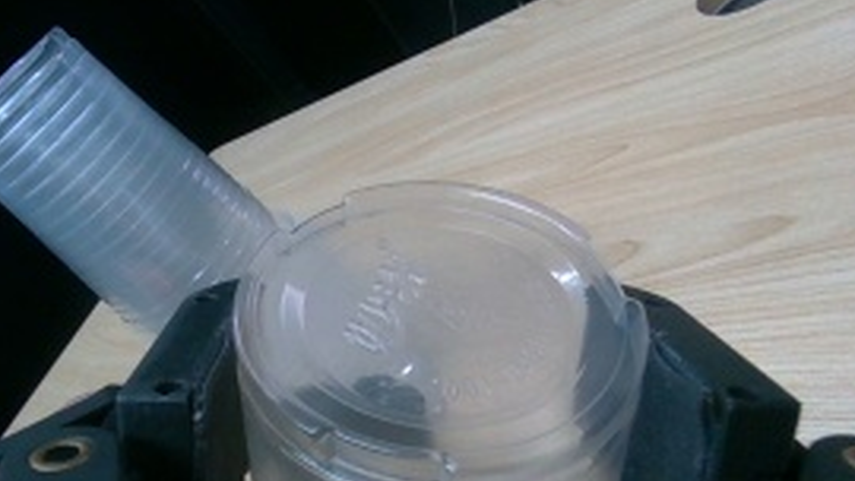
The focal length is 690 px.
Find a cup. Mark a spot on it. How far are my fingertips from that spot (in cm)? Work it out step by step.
Where the fingertips would meet: pixel (407, 355), depth ≈ 11.2 cm
Cup: pixel (441, 330), depth ≈ 9.5 cm
Forward = object depth - fingertip depth = 9.5 - 11.2 = -1.7 cm
Right of the fingertips ≈ 0.3 cm
Down from the fingertips ≈ -0.5 cm
Total distance = √(forward² + right² + down²) = √((-1.7)² + 0.3² + (-0.5)²) = 1.8 cm
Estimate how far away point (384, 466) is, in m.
0.083
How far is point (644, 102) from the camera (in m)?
0.313
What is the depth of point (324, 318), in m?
0.099
